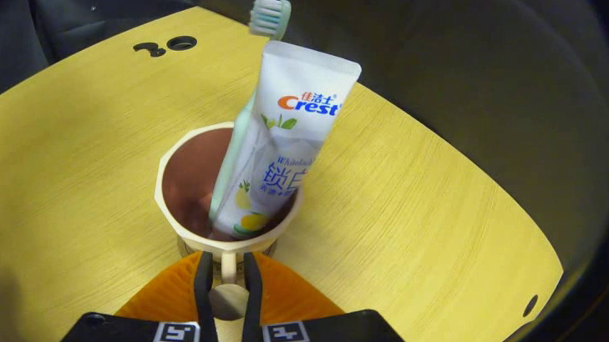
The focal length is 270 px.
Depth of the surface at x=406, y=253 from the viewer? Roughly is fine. Roughly 28 centimeters
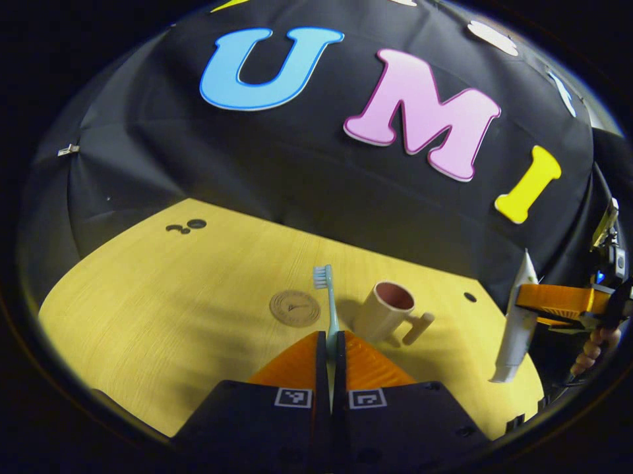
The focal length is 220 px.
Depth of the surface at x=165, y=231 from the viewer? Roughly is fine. Roughly 43 centimeters
